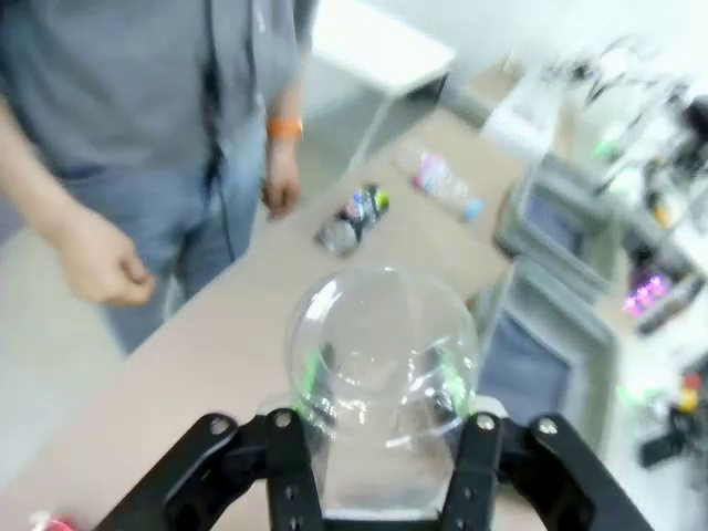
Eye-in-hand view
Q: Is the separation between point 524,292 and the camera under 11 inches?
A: No
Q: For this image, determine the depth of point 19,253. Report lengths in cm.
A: 115.9 centimetres
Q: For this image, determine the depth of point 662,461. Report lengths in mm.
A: 630 millimetres
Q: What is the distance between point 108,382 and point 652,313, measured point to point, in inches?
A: 90.1 inches
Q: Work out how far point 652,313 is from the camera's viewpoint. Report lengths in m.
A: 1.737 metres
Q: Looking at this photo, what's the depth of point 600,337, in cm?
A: 52.6 centimetres
